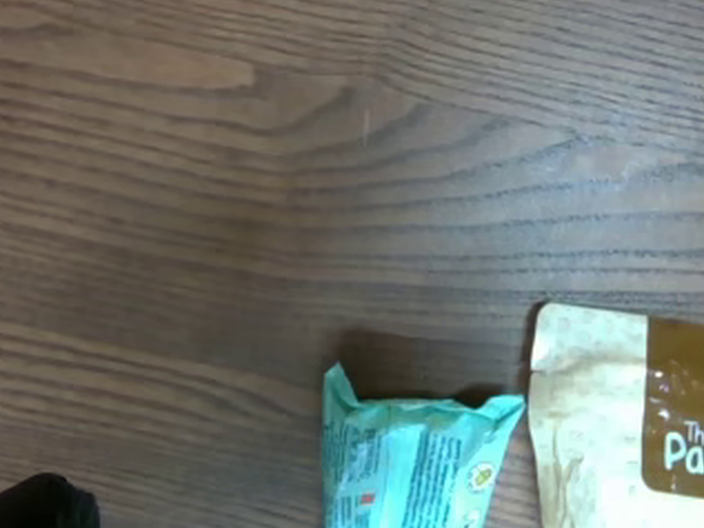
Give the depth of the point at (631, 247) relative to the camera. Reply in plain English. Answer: 0.283 m or so.
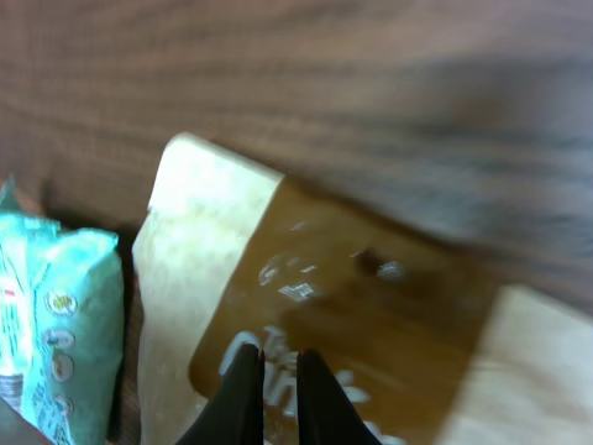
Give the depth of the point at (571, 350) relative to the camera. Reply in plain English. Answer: 0.106 m or so.
